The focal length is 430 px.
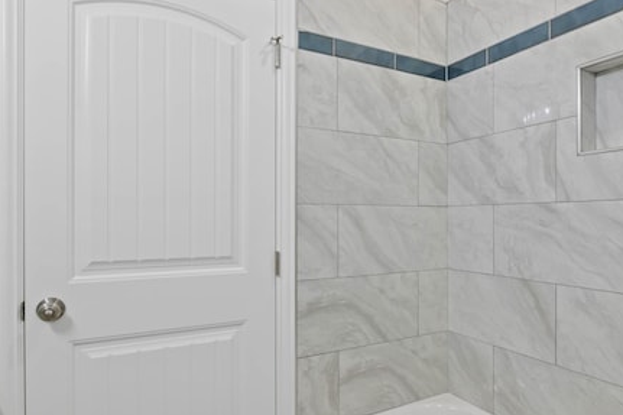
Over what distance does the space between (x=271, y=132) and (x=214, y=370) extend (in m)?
0.94

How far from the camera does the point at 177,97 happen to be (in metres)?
1.62

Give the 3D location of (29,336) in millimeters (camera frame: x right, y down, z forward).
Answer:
(-863, 404, 1442)

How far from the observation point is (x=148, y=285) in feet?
5.14

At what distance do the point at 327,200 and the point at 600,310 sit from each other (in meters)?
1.10

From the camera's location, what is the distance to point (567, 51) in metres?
1.49

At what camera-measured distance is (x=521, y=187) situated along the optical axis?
166 cm

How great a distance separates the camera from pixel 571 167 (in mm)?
1460

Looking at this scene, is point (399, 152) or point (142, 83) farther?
point (399, 152)

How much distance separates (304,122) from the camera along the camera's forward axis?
5.87ft

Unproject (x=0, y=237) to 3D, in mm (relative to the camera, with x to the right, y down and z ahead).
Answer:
(-917, 95, 1415)

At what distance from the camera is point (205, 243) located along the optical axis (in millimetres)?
1649

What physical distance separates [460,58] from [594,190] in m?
0.96

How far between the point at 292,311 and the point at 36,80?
1.15m

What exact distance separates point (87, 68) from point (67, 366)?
38.1 inches

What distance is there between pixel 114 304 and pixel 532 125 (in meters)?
1.67

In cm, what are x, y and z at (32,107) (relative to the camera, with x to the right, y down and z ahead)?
(-85, -30, 146)

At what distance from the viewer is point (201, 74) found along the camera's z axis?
5.44 feet

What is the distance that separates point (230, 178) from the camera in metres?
1.69

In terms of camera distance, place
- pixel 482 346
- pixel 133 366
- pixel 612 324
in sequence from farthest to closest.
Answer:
pixel 482 346, pixel 133 366, pixel 612 324

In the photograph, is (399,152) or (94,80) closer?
(94,80)

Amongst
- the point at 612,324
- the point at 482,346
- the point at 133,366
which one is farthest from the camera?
the point at 482,346

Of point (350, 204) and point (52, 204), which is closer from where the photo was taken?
point (52, 204)
